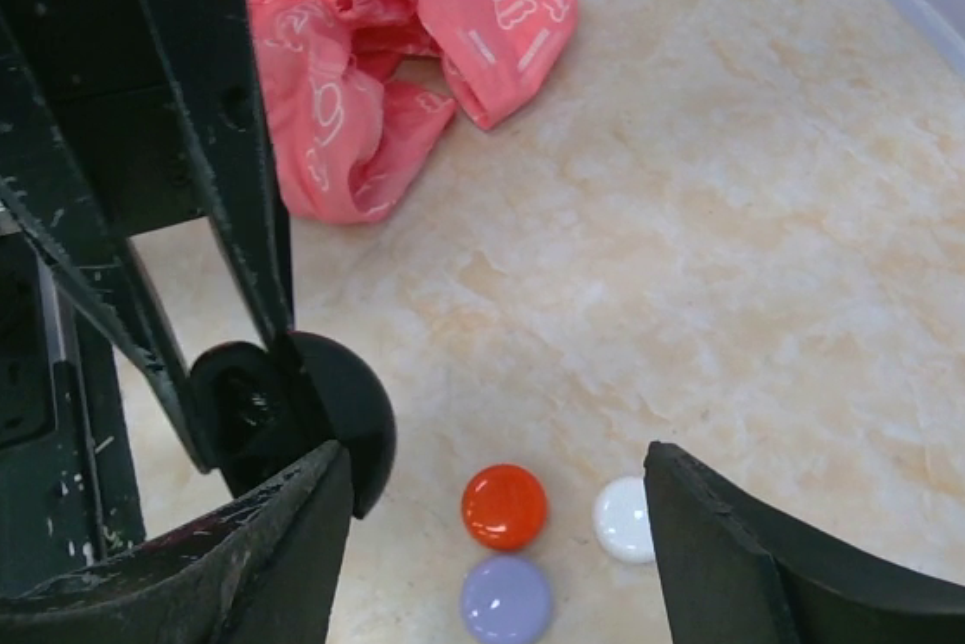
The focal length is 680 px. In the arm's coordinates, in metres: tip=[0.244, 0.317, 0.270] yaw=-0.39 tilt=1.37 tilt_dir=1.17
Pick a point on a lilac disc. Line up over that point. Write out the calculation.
Lilac disc: pixel (505, 596)
Where the gripper would land: (482, 613)
Offset right in the image ~ 0.012 m
Offset up in the image ~ 0.009 m
Image right, in the arm's axes = (cos(yaw), sin(yaw)) = (cos(-0.39), sin(-0.39)) = (0.925, -0.380)
Image up, in the arm's axes = (-sin(yaw), cos(yaw)) = (0.380, 0.925)
Move = offset right * image right + offset up * image up = 0.012 * (0.925, -0.380) + 0.009 * (0.380, 0.925) = (0.015, 0.004) m
Goal = tip + move = (0.244, 0.317) + (0.015, 0.004) = (0.259, 0.321) m
Length of the move = sqrt(0.015**2 + 0.004**2) = 0.016 m
Lined up to begin with (within 0.02 m)? 0.016 < 0.02, so yes
